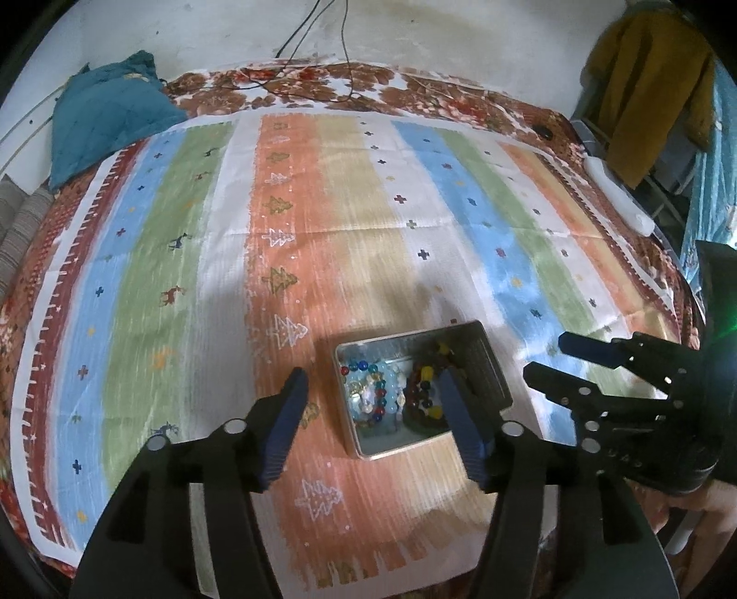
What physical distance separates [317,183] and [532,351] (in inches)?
15.59

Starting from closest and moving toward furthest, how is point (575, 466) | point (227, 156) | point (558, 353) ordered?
point (575, 466), point (558, 353), point (227, 156)

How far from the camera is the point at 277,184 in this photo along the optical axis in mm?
396

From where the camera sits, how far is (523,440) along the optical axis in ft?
0.211

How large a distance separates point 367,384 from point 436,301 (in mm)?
137

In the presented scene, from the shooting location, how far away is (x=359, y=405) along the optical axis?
251 millimetres

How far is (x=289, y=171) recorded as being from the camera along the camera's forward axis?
1.368ft

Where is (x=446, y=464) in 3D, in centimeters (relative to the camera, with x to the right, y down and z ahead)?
(7.0, 15.4, 23.5)

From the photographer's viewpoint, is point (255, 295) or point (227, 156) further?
point (227, 156)

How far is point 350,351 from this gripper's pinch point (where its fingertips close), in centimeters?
10.0

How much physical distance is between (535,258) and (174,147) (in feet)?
2.431

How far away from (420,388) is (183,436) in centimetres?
23.2

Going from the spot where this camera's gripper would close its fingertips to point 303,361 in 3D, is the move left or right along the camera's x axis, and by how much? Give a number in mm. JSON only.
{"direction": "left", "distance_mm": 67}

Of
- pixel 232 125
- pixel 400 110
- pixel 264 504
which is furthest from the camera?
pixel 400 110

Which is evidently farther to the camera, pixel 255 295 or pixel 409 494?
pixel 255 295

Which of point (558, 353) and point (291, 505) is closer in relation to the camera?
point (291, 505)

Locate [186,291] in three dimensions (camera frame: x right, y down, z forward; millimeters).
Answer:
(-215, -14, 274)

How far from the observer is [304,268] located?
323mm

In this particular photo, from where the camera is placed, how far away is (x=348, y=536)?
180 millimetres

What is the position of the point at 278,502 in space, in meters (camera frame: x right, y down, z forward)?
(-0.080, 0.167, 0.185)

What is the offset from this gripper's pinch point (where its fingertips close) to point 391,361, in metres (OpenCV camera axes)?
(0.018, 0.021, 0.142)

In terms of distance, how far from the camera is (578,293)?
0.411 metres

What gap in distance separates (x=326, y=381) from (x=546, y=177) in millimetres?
816

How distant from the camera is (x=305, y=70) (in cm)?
64.9

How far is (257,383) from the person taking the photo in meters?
0.239

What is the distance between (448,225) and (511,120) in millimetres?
770

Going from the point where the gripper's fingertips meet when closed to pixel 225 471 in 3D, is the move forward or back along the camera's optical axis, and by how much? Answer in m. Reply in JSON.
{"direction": "back", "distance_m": 0.078}
